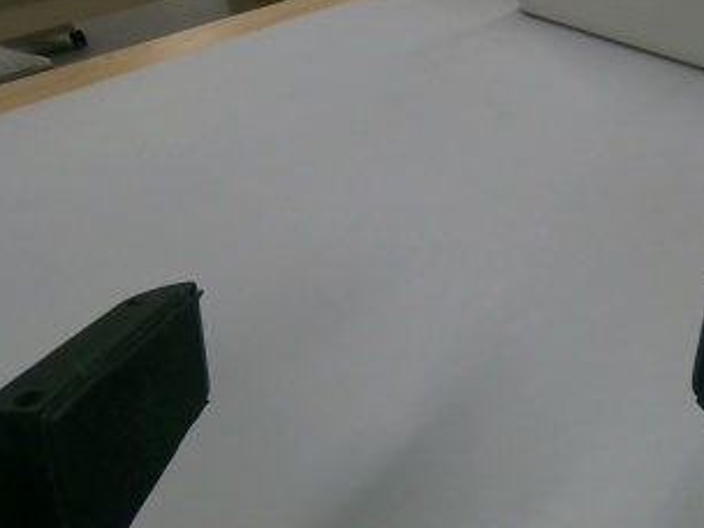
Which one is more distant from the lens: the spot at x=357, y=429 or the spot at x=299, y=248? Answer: the spot at x=299, y=248
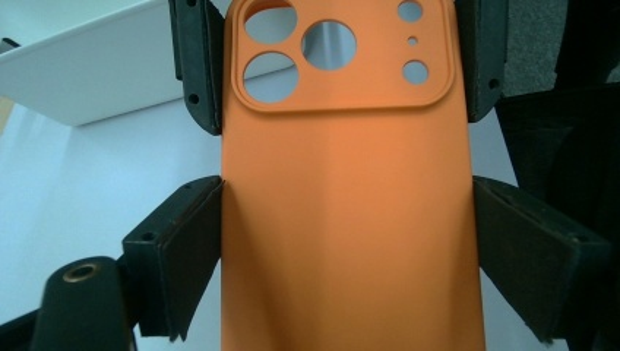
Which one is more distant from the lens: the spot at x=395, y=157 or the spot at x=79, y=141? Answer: the spot at x=79, y=141
